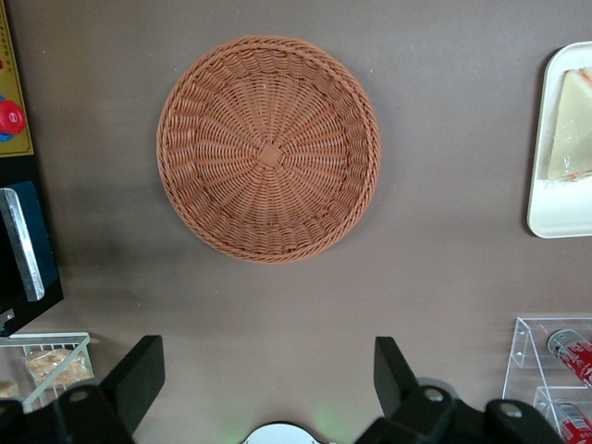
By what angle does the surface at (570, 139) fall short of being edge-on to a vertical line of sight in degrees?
82

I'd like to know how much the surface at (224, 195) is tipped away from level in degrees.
2

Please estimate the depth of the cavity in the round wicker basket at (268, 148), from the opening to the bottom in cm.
4

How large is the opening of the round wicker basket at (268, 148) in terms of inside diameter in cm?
27

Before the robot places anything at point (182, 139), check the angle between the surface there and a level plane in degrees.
59

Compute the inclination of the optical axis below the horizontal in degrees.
73

